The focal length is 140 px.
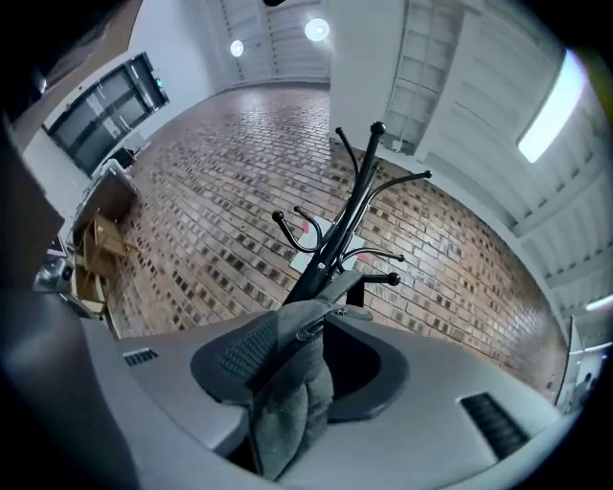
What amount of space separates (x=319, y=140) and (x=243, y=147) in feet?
2.28

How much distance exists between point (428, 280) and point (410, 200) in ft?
1.73

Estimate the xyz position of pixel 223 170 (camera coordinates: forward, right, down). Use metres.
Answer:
(1.023, -0.653, -0.591)

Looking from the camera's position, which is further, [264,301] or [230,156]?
[230,156]

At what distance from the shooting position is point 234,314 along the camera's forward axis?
610mm

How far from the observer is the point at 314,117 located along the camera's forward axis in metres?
1.36

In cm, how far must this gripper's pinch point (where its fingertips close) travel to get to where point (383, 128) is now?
25.2

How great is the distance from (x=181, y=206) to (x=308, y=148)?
3.659ft

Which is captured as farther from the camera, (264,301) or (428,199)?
(428,199)

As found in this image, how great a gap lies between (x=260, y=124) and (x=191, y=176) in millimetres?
952

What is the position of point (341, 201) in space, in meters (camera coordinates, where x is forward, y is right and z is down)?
(0.835, 0.225, -0.251)

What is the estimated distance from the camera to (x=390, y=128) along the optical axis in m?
1.07

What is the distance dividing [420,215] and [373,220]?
0.35m

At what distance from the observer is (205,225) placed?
2.681 ft

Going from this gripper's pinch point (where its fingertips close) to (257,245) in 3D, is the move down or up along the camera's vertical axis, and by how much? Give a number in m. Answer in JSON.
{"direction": "up", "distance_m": 0.041}

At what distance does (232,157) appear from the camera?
109.3 cm

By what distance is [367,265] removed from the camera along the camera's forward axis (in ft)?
2.21

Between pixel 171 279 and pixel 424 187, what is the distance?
6.022ft

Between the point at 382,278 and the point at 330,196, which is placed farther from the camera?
the point at 330,196

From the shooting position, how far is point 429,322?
0.53m

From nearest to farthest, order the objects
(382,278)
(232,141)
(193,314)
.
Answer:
(382,278) → (193,314) → (232,141)

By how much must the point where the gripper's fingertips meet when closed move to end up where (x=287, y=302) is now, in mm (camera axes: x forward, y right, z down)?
(153, -23, 59)

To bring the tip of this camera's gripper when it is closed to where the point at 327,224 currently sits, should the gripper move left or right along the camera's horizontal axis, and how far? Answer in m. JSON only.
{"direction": "right", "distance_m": 0.133}

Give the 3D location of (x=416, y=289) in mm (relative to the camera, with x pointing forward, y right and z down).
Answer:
(600, 560, 232)

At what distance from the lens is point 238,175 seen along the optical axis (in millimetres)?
982

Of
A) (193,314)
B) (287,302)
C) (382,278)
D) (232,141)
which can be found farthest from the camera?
(232,141)

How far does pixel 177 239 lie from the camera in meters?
0.79
